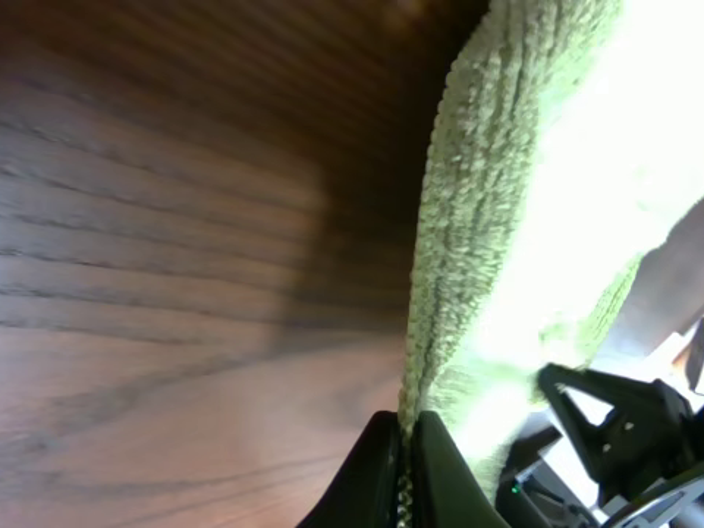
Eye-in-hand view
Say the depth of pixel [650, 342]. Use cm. 70.6 centimeters
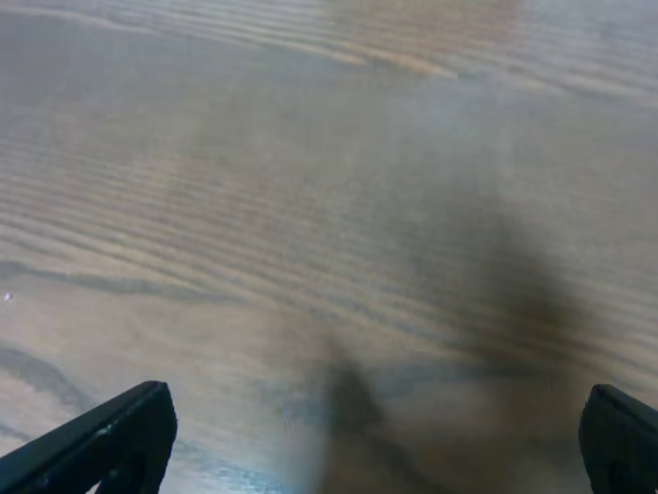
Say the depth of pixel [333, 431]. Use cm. 18.8 centimeters
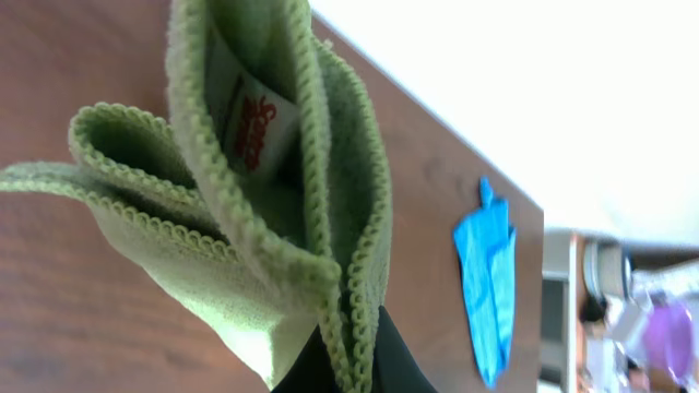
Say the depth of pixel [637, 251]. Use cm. 119.2 centimeters
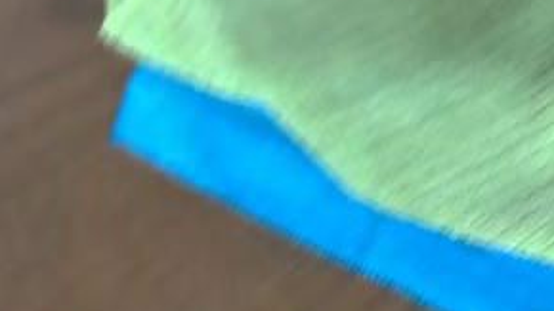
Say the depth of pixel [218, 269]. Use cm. 29.2 centimeters
